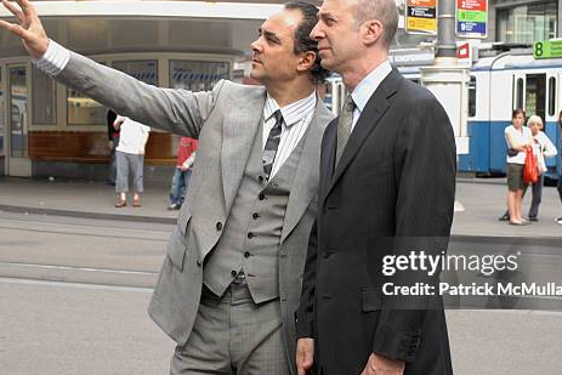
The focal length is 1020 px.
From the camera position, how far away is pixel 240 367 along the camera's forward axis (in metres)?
3.15

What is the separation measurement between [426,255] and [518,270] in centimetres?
56

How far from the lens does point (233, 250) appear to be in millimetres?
3120

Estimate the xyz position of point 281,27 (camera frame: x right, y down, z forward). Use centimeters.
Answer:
(0, -50, 318)

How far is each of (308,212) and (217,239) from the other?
11.4 inches

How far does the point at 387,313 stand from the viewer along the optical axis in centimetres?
267

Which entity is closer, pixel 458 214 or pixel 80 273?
pixel 80 273

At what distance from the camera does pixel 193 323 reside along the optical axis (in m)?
3.12

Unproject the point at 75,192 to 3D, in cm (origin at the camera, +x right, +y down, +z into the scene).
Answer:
(-398, 9, 1983)

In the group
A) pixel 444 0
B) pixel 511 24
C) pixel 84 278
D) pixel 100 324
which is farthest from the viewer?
pixel 511 24

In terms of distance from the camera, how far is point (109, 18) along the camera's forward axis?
18.4 m

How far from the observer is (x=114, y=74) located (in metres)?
3.18

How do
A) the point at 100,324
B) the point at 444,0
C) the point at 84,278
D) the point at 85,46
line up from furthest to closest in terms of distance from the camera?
the point at 85,46 → the point at 444,0 → the point at 84,278 → the point at 100,324

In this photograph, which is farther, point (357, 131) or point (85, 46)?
point (85, 46)

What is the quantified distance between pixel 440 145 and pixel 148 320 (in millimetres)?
5318

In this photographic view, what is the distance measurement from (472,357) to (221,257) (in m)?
3.87

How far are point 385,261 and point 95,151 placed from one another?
2059 centimetres

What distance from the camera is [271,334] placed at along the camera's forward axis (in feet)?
10.2

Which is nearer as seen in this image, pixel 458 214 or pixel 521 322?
pixel 521 322

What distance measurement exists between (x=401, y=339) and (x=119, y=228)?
478 inches

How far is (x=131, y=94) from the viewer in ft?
10.4

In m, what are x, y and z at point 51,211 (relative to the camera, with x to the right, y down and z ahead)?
(-3.66, 0.39, 16.36)

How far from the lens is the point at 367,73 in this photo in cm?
291
